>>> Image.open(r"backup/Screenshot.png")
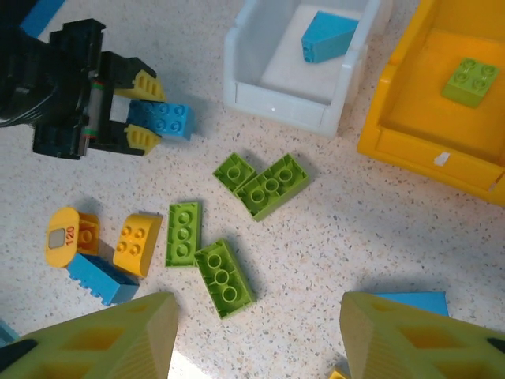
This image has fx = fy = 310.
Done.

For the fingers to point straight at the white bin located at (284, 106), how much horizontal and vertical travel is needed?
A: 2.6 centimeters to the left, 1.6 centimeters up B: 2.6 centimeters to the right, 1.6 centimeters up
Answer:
B
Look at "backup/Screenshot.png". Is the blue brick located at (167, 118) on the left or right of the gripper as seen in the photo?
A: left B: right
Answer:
A
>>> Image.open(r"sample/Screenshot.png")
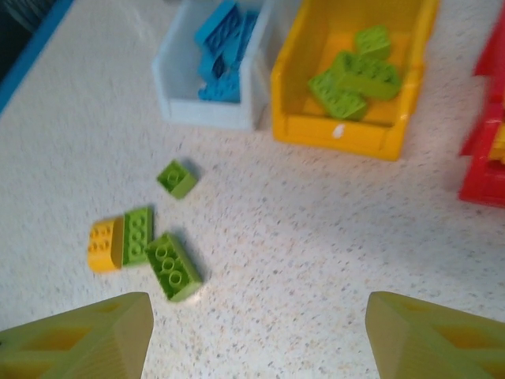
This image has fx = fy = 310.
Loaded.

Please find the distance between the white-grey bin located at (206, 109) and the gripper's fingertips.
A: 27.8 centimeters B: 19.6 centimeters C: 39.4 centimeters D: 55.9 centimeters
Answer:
A
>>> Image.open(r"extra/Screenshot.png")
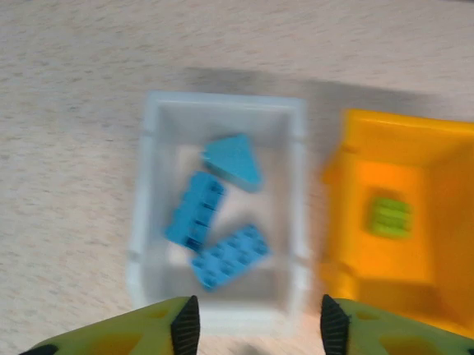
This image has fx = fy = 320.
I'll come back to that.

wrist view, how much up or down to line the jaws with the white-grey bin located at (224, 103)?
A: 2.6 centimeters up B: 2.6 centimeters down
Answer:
A
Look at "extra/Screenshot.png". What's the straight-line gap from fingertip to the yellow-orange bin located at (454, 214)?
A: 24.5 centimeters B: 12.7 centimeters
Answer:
A
